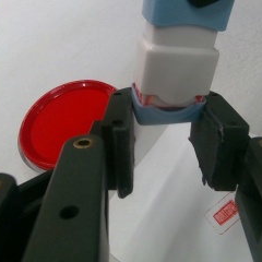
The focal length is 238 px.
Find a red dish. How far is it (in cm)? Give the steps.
Pixel: (61, 120)
Edge pixels: (21, 157), (97, 80)
Span in pixels = √((97 - 21)² + (157 - 80)²) = 108 px
Physical span ≈ 7.6 cm
Distance = focal length · physical span / span in pixels = 238 · 7.6 / 108 = 16.7 cm
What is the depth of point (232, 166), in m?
0.08
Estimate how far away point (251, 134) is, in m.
0.15
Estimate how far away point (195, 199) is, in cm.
13.6
